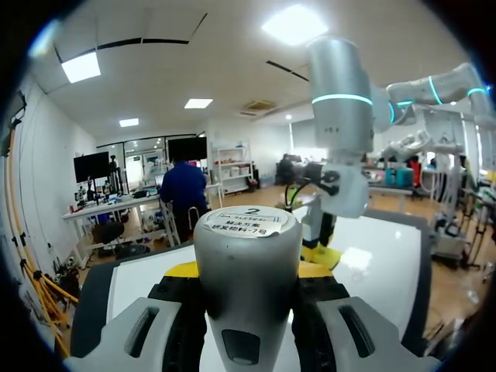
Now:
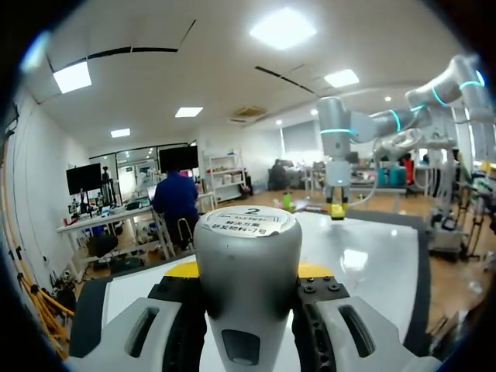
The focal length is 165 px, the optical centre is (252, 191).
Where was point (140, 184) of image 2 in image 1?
[148, 173]
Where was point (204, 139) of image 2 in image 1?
[214, 130]
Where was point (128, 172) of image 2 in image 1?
[135, 161]
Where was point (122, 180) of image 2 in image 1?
[130, 169]
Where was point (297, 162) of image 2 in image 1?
[306, 157]
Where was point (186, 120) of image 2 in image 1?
[195, 111]
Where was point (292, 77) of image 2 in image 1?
[303, 73]
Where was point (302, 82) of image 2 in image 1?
[312, 78]
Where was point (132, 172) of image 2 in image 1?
[139, 161]
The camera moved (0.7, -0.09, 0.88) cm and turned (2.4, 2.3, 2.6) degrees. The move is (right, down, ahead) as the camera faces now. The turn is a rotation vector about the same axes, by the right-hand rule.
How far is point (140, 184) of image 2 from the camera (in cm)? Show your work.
Match in image 1: (148, 173)
Lens distortion: too large to triangulate
Estimated depth ≈ 253.4 cm
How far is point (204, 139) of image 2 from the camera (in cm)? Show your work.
Match in image 1: (214, 130)
Lens distortion: small
Corrected for the turn = (214, 130) rotated by (-2.4, -2.3, -2.6) degrees = (205, 139)
Disparity in x = 205 − 204 = 1 px, too small to triangulate
Estimated depth ≈ 491.4 cm
